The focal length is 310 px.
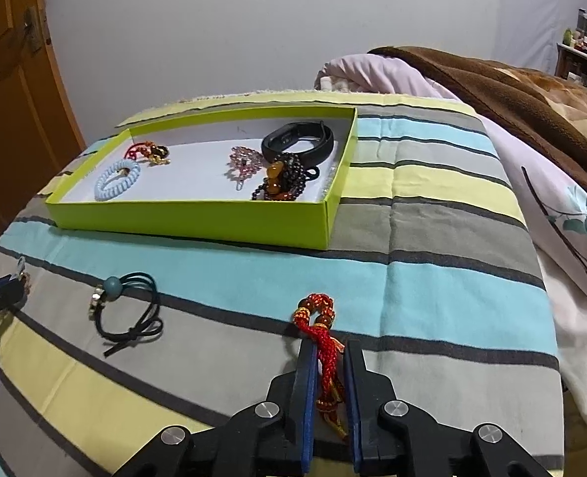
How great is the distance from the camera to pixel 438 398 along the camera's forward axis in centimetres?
10.1

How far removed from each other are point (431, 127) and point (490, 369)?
9.85 inches

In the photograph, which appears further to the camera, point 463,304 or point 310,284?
point 310,284

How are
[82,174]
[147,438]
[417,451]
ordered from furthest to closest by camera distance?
[82,174] > [147,438] > [417,451]

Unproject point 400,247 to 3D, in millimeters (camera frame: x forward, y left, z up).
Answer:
(163, -60, -4)

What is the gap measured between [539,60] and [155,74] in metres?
2.218

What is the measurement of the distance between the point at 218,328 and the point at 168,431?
82 mm

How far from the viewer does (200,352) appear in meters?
0.136

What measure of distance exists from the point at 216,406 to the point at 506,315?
0.482ft

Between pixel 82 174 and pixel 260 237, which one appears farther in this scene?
pixel 82 174

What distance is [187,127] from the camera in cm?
30.9

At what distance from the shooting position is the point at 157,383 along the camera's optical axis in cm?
12.6

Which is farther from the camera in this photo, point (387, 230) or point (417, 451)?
point (387, 230)

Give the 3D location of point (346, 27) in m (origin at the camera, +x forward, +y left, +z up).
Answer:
(1.101, -0.197, 0.946)

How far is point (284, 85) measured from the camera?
125.3cm

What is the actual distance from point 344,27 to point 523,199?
47.69 inches

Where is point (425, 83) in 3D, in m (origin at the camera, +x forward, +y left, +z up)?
(0.452, -0.222, 0.281)

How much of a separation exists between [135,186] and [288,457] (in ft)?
0.906

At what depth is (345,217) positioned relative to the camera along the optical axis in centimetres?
19.1

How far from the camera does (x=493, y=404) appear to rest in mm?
93

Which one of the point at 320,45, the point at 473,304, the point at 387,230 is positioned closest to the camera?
the point at 473,304

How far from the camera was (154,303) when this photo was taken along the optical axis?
6.33 inches

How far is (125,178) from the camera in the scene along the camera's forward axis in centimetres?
28.3
